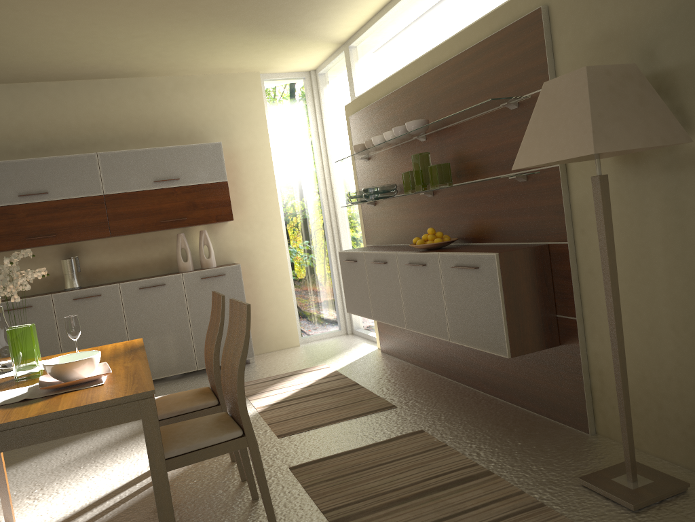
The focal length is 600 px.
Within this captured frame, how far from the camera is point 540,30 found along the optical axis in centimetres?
309

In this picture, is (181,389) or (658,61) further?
(181,389)

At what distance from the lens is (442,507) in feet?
8.78

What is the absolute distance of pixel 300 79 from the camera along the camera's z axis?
6.70 metres

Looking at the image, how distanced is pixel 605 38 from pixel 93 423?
2.73 m

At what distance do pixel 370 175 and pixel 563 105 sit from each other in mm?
3061

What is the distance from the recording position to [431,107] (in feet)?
13.9

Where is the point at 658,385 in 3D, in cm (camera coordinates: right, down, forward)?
(144, 58, 280)

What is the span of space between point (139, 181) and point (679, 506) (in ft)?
16.3

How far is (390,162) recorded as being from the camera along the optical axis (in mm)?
4968

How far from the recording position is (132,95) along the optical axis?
598 centimetres

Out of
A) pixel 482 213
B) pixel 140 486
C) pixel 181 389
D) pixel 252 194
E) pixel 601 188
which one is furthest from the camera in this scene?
pixel 252 194

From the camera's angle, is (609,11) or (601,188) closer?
(601,188)

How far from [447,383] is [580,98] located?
2.69 meters

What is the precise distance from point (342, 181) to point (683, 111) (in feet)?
14.1

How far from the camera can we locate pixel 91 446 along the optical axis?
420 cm

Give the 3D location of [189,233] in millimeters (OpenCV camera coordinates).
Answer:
(-1633, -283, 6200)

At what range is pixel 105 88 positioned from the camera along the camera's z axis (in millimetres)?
5892

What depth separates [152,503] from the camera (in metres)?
3.15

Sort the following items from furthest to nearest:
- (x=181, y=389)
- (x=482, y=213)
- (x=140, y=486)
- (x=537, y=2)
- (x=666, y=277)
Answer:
1. (x=181, y=389)
2. (x=482, y=213)
3. (x=140, y=486)
4. (x=537, y=2)
5. (x=666, y=277)

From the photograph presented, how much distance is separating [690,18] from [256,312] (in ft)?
16.2

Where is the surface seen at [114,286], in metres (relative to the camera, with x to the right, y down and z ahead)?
(-2.18, 0.24, 5.64)

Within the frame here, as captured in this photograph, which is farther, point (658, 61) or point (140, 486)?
point (140, 486)
